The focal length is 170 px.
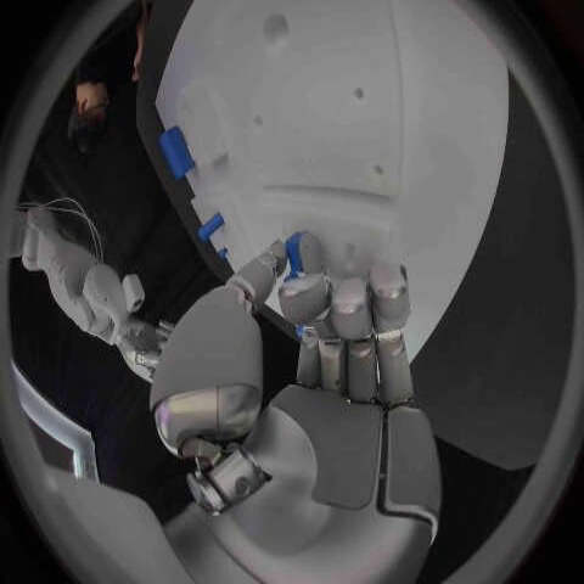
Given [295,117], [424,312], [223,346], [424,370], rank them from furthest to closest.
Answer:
[424,370], [424,312], [295,117], [223,346]

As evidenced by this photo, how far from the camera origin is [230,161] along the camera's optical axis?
136 mm

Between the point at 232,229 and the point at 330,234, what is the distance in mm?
146

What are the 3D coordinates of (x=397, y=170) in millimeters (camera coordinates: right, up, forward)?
(49, 49, 64)

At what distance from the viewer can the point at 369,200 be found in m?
0.089

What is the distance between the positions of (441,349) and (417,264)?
0.310ft

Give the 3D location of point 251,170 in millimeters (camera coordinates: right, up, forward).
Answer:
(-39, 87, 128)

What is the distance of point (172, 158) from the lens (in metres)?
0.151

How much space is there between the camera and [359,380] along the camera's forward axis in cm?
8.5

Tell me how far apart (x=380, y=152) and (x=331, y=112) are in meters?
0.030

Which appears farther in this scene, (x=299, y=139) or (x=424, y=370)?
(x=424, y=370)

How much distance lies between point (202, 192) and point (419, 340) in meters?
0.314

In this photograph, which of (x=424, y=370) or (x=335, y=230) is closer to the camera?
(x=335, y=230)

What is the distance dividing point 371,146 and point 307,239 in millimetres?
64

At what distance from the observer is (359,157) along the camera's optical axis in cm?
7.2

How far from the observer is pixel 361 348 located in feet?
0.289

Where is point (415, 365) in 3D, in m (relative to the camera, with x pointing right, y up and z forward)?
(0.145, -0.069, 0.166)

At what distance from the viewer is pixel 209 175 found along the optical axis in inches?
6.88

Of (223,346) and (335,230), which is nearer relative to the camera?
(223,346)

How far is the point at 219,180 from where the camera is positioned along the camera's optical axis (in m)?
0.168

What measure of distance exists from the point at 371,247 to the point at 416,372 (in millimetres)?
162

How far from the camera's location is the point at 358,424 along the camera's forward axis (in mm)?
63

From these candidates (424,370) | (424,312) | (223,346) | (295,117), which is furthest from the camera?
(424,370)
